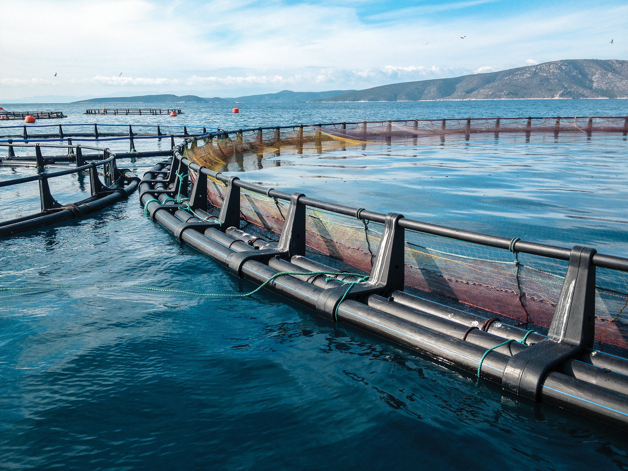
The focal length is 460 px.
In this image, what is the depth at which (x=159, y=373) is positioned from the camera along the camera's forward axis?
457 centimetres

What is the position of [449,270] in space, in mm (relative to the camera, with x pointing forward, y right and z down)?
(5734, 1697, 438)

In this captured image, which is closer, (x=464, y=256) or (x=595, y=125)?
(x=464, y=256)

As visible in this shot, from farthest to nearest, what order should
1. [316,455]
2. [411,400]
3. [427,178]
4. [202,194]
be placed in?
[427,178], [202,194], [411,400], [316,455]

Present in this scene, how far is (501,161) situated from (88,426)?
2138 centimetres

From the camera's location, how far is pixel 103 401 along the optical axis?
13.4ft

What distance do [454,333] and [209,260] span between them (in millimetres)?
4759

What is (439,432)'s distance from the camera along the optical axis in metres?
3.75

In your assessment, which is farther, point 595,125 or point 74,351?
point 595,125

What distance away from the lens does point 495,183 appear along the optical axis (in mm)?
15625

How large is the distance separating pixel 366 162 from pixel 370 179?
563 cm

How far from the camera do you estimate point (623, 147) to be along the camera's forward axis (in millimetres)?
27156

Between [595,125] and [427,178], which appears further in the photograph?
[595,125]

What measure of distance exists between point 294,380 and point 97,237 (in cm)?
682

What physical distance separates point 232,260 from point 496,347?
13.9 feet

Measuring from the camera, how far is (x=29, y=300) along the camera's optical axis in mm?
6273

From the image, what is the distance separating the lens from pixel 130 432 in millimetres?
3680

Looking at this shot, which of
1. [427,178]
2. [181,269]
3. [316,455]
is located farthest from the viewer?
[427,178]

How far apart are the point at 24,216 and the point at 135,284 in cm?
565

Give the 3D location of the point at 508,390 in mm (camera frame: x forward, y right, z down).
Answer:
(4043, 1715, 1368)

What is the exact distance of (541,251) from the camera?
4293 mm

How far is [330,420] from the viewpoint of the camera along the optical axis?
389 cm

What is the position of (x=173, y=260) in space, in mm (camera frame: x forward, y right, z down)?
(8102, -2489, 451)
